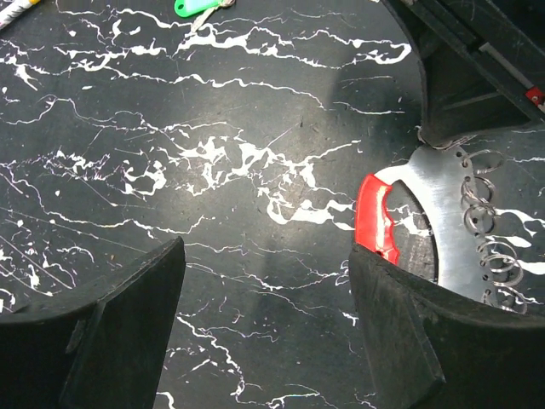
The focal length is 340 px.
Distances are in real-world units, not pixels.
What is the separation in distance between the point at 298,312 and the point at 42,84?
32.0 centimetres

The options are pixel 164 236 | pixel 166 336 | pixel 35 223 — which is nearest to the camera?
pixel 166 336

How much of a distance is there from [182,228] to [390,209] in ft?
0.55

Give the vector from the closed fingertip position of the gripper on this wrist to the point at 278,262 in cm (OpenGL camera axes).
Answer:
(1.2, -2.5, -11.3)

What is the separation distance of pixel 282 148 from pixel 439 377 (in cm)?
21.8

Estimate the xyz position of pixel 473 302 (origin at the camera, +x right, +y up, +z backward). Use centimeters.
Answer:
(5.1, -2.4, -8.2)

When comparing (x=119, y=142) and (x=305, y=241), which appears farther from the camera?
(x=119, y=142)

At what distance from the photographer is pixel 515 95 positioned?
0.15m

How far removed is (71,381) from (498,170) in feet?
0.90

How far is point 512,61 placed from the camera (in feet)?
0.44

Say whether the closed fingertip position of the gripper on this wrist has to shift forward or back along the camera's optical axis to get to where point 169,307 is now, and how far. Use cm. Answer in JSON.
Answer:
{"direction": "back", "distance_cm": 1.9}

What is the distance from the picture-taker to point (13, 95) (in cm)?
32.6

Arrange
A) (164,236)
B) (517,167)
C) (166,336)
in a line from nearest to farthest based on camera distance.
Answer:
(166,336) → (517,167) → (164,236)

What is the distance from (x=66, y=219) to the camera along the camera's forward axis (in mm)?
303

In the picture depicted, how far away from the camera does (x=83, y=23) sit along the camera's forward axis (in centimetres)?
31.7

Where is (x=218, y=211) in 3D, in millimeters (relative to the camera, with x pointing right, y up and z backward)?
(-39, -4, -275)

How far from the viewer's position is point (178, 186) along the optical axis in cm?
28.4

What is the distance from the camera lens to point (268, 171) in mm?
270

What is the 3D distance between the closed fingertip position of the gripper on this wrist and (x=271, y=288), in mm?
121

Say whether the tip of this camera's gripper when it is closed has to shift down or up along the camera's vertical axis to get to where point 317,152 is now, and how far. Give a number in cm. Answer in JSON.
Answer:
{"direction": "up", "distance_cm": 6.1}

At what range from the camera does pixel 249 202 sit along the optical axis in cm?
27.1

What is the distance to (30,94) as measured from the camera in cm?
32.2

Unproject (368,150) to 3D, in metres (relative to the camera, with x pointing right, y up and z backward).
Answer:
(0.078, 0.043, -0.256)

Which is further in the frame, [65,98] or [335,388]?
[65,98]

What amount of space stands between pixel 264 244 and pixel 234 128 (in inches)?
3.89

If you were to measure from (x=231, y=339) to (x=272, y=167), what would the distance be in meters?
0.14
